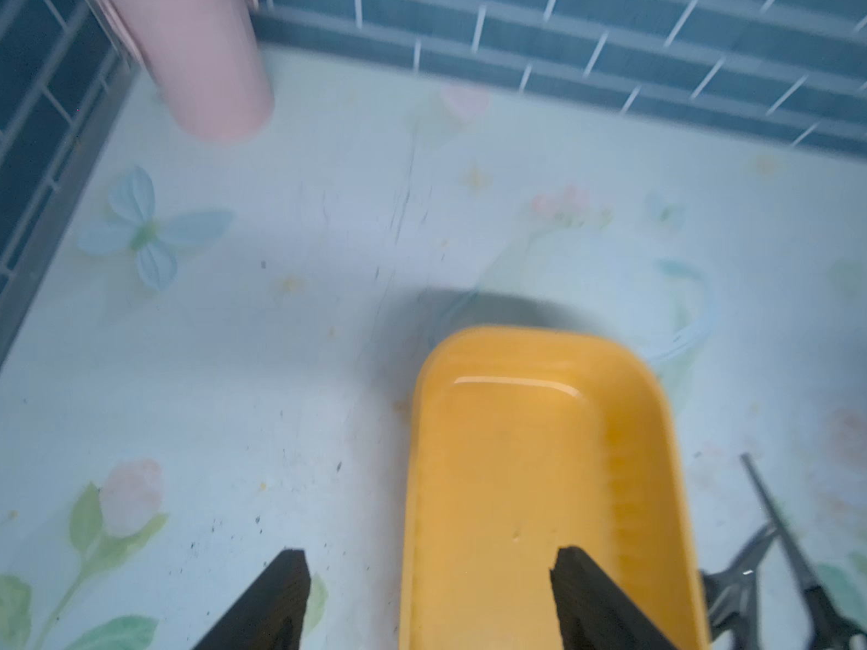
Input: From the jaws, how far left or right is the pink case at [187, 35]? Reply in plain English.
Output: Looks like 17.7 cm left.
Input: How far ahead of the fingertips, along the gripper's axis, is the pink case? Reply in plain English.
Output: I'd say 27.4 cm.
Input: in gripper frame, up/down to the pink case? Reply in plain English.
Output: Approximately 15.6 cm up.
